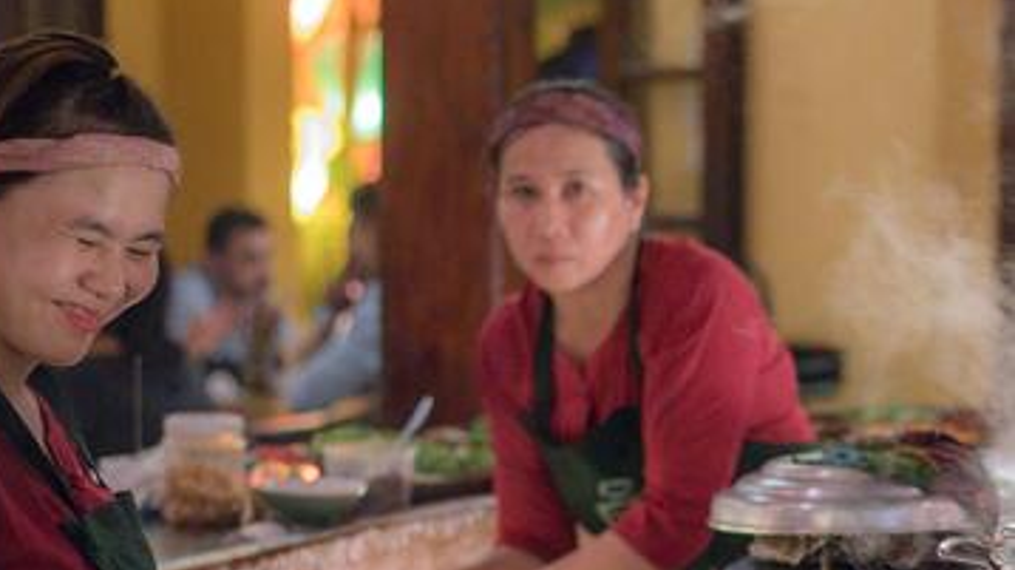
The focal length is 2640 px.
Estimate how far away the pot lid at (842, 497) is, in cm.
399.0
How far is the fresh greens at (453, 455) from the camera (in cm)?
675.4
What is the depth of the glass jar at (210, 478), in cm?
571.5
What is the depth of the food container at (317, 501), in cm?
578.3
